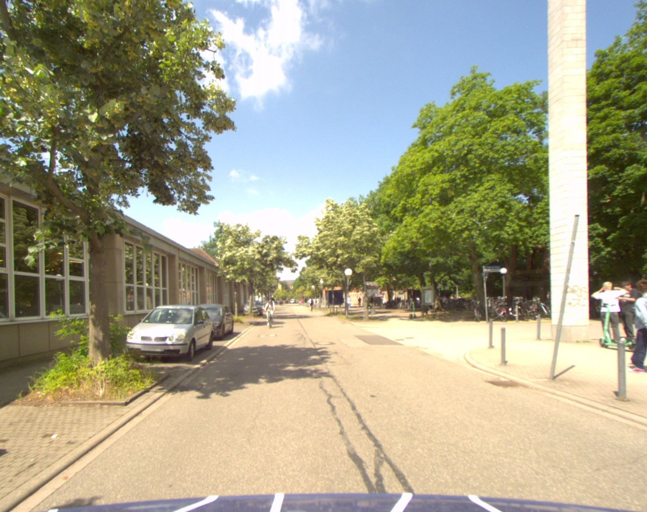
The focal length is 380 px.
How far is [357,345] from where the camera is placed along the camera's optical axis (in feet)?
43.2

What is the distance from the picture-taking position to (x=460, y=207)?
65.8ft

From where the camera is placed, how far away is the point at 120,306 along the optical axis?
43.3ft

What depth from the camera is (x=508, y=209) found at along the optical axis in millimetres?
19828

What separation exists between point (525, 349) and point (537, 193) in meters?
12.0

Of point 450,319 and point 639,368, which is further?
point 450,319

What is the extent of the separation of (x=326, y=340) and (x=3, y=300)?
10614mm

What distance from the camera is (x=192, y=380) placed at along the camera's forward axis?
25.9ft

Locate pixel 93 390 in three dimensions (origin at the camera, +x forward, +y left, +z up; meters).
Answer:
(5.65, 3.83, -2.21)

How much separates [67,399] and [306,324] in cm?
1925

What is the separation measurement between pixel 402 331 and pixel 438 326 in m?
2.26

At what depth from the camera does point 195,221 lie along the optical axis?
950 centimetres

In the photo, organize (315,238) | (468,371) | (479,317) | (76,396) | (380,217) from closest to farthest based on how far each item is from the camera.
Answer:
(76,396) → (468,371) → (479,317) → (315,238) → (380,217)

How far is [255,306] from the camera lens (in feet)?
122

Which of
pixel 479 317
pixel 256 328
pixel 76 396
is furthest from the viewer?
pixel 256 328

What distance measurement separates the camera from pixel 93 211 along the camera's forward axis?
6384 mm

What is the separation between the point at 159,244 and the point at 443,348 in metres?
13.4

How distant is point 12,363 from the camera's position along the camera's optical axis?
7.95 meters

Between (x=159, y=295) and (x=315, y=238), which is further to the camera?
(x=315, y=238)

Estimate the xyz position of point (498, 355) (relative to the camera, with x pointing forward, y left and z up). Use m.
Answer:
(10.42, -4.59, -2.68)

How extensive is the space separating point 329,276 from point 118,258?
30975 mm

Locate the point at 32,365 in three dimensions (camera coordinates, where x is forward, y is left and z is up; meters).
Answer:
(8.65, 7.51, -2.76)

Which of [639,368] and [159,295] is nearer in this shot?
[639,368]
